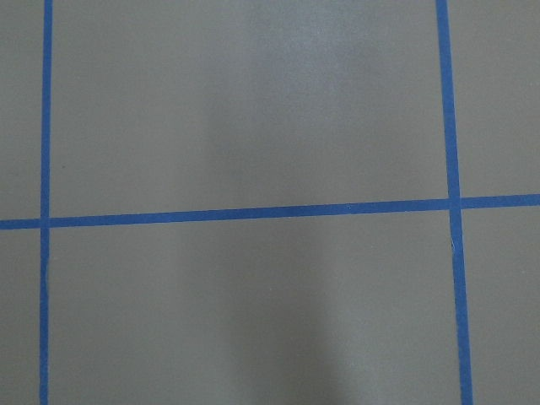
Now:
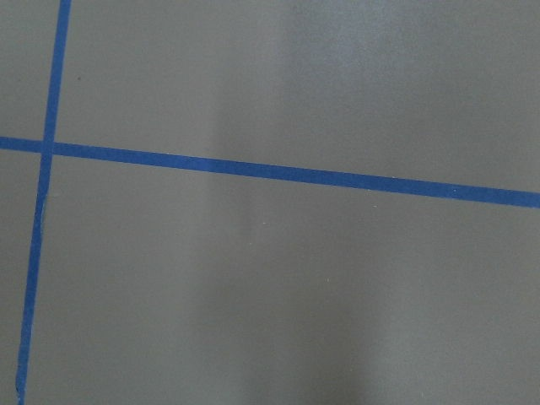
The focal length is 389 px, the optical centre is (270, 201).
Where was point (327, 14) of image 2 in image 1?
[240, 96]
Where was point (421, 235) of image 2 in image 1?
[332, 244]
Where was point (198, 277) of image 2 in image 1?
[174, 303]
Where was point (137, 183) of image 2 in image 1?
[117, 239]
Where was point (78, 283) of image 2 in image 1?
[81, 325]
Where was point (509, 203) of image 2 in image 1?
[389, 211]
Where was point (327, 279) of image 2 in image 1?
[271, 288]
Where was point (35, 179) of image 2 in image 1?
[37, 249]
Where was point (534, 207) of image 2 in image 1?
[406, 211]
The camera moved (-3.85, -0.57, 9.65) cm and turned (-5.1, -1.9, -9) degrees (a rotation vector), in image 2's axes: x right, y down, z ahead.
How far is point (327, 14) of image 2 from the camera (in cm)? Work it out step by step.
Same point in image 1: (240, 96)
Lens distortion: small
Corrected for the turn = (240, 96) rotated by (5.1, 1.9, 9) degrees = (272, 56)
Disparity in x = 272 − 327 = -55 px
Pixels from centre = 272 − 270 = 2 px
Depth = (focal length × move right − pixels from centre × move ahead) / disparity = (389 × (-3.85) − 2 × 9.65) / (-55) = (-1497.65 − 19.3) / (-55) = -1516.95 / (-55) = 27.6 cm
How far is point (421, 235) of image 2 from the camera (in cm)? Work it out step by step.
Same point in image 1: (332, 244)
Lens distortion: small
Corrected for the turn = (332, 244) rotated by (5.1, 1.9, 9) degrees = (340, 220)
Disparity in x = 340 − 421 = -81 px
Pixels from centre = 340 − 270 = 70 px
Depth = (focal length × move right − pixels from centre × move ahead) / disparity = (389 × (-3.85) − 70 × 9.65) / (-81) = (-1497.65 − 675.5) / (-81) = -2173.15 / (-81) = 26.8 cm
